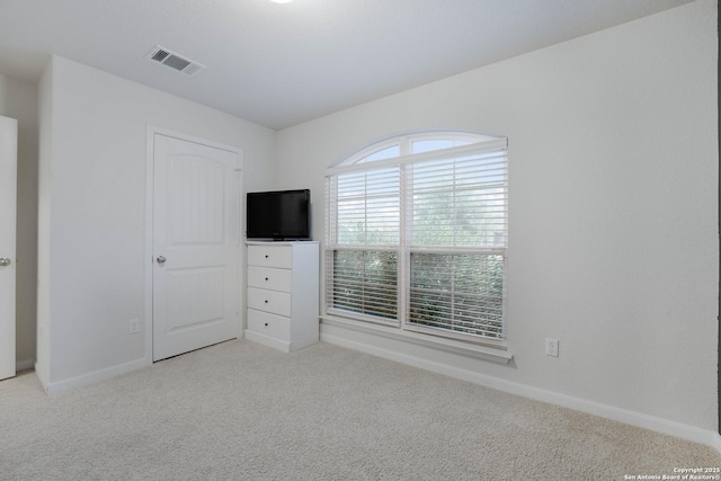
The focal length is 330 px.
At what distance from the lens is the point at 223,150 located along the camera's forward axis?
3.39 meters

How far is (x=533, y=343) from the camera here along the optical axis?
228 cm

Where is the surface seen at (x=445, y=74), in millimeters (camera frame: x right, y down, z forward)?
(671, -1306, 2582)

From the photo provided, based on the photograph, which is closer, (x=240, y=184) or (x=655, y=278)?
(x=655, y=278)

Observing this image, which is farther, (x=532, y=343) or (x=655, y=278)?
(x=532, y=343)

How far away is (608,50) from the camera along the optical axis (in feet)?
6.60

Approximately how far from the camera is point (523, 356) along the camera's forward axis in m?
2.31

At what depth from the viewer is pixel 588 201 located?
207cm

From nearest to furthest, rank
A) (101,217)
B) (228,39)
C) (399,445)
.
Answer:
1. (399,445)
2. (228,39)
3. (101,217)

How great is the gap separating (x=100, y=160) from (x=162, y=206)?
1.83 feet

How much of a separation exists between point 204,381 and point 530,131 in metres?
3.00

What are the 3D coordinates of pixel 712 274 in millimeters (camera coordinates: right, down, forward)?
(1867, 179, 1737)

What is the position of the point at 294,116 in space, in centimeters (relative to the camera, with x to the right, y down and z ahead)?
(-70, -131, 347)

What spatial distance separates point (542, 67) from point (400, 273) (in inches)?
73.3

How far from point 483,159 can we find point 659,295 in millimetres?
1362

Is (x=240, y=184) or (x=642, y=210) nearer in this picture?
(x=642, y=210)

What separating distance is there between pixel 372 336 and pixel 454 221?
4.40 feet

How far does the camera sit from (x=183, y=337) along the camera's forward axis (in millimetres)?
3076

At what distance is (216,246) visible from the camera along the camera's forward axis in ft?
11.0

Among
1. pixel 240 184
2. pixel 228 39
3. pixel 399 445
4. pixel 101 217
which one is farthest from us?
pixel 240 184

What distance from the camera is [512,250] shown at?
2355 mm

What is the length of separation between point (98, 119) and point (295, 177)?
178cm

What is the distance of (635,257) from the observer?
1933 mm
